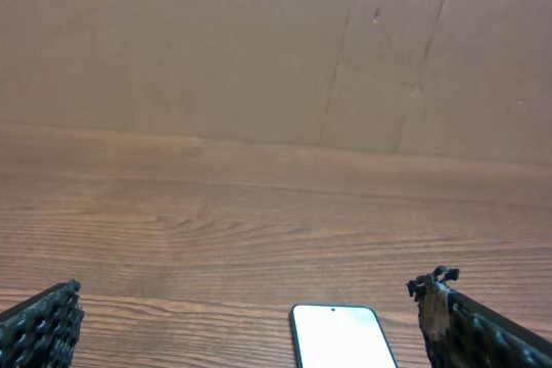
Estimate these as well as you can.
gripper tip distance to the phone = 0.213 metres
